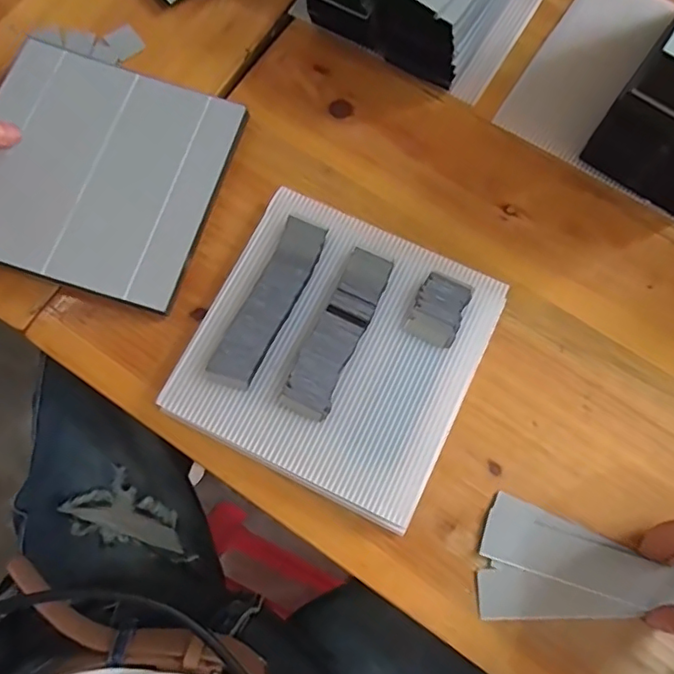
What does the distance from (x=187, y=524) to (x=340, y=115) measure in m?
0.443

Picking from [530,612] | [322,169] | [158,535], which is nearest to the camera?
[530,612]

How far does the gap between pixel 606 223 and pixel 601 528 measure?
19.4 centimetres

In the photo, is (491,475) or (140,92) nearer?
(491,475)

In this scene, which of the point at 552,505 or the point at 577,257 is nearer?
the point at 552,505

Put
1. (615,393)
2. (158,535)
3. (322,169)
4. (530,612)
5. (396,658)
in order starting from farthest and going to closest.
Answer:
(158,535) → (396,658) → (322,169) → (615,393) → (530,612)

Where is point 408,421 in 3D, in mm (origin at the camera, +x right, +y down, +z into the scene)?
(42, 49, 330)

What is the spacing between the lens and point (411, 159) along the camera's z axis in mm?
395

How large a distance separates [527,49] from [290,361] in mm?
289

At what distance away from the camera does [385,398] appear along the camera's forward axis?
13.09 inches

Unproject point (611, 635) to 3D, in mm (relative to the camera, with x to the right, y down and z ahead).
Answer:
(153, 166, 316)

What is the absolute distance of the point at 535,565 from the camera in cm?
32.4

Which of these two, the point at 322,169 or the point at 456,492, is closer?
the point at 456,492

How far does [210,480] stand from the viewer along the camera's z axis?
3.574 ft

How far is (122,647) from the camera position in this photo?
40.1cm

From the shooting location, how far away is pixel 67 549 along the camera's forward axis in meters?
0.549

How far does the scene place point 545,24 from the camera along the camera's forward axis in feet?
1.368

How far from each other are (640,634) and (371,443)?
0.594 feet

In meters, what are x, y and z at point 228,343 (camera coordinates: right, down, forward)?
(-0.064, 0.004, 0.335)

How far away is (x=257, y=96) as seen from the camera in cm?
40.3

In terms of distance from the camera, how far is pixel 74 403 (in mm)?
601

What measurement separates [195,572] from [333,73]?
0.479 m

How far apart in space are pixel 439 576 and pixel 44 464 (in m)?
0.446
